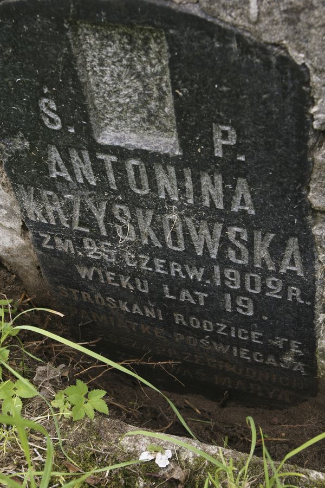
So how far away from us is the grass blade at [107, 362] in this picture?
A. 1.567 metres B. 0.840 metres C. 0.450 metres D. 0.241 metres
B. 0.840 metres
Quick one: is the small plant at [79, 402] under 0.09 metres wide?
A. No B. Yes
B. Yes
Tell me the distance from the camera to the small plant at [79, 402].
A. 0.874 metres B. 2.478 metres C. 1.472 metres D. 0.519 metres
A. 0.874 metres
